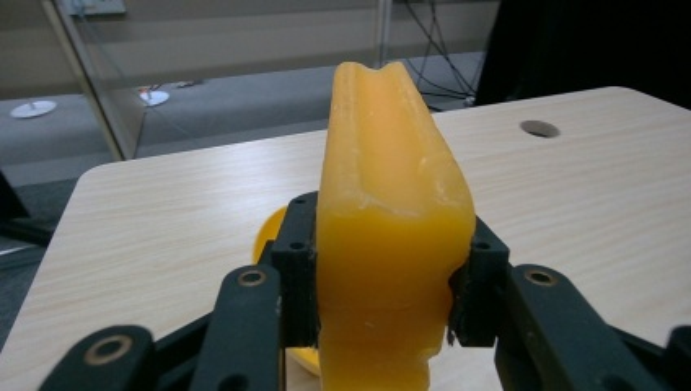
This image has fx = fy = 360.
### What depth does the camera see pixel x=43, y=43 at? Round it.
110 centimetres.

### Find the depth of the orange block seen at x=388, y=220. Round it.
Close to 6 centimetres.

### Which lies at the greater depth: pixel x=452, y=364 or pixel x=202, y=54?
That would be pixel x=202, y=54.

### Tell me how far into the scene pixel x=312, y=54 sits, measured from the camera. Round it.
Around 145 centimetres.

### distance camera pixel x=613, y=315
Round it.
I'd estimate 25 centimetres.

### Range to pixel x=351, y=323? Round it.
Around 8 centimetres.

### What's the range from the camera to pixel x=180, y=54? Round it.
The depth is 127 centimetres.

